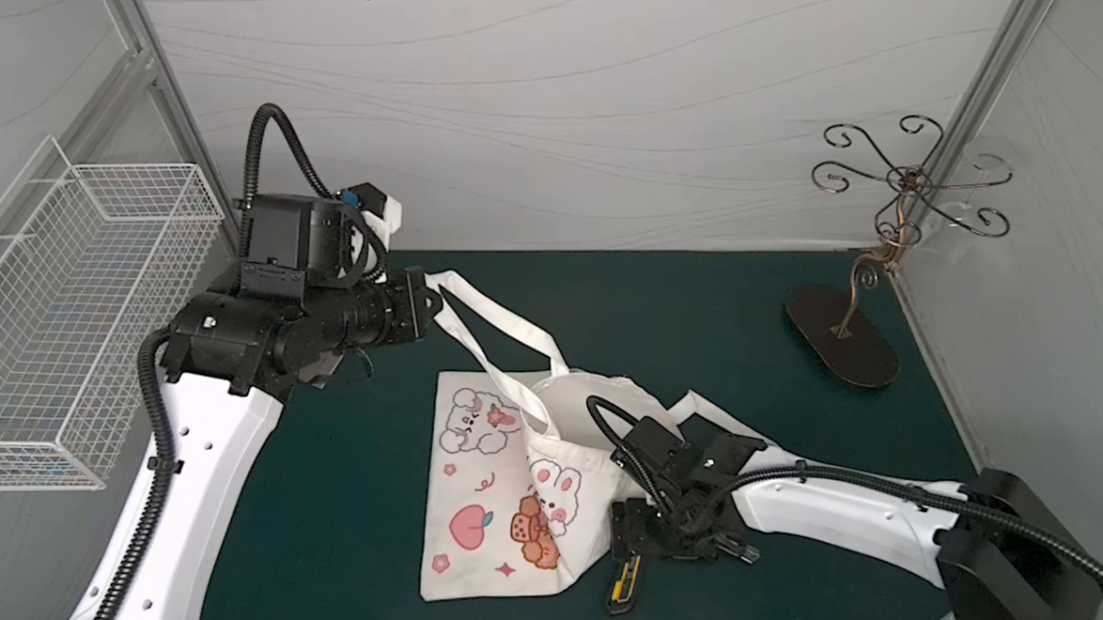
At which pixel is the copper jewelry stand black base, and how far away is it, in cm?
(820, 317), 111.1 cm
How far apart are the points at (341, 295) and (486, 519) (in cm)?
44.9
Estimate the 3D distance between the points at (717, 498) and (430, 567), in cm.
42.8
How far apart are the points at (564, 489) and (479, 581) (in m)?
0.167
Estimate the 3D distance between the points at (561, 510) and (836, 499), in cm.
35.9
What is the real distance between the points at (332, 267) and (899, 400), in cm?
89.9
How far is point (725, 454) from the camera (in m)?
0.647
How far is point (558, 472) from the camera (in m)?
0.809
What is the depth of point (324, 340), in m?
0.514
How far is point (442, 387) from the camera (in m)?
1.054
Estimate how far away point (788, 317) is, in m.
1.134
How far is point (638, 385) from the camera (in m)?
0.916
